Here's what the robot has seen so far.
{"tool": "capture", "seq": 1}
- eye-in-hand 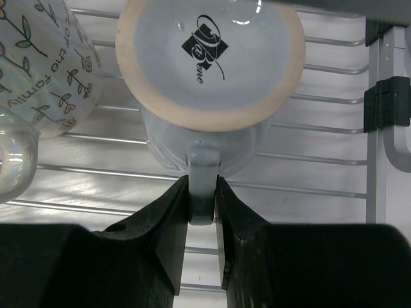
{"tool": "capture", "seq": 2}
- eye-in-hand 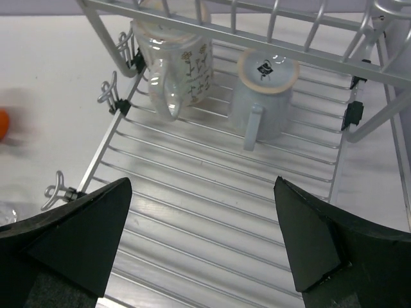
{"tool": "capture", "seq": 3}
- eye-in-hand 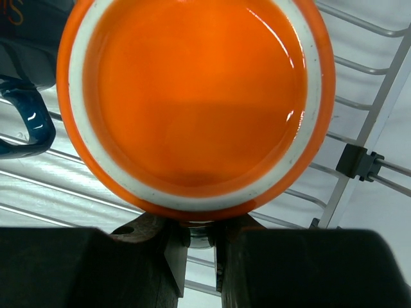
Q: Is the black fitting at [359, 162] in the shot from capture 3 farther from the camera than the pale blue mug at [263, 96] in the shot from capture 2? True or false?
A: False
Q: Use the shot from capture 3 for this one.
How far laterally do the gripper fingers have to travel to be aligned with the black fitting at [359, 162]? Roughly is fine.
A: 9 cm right
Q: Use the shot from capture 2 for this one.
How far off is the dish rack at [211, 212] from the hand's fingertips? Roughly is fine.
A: Approx. 22 cm
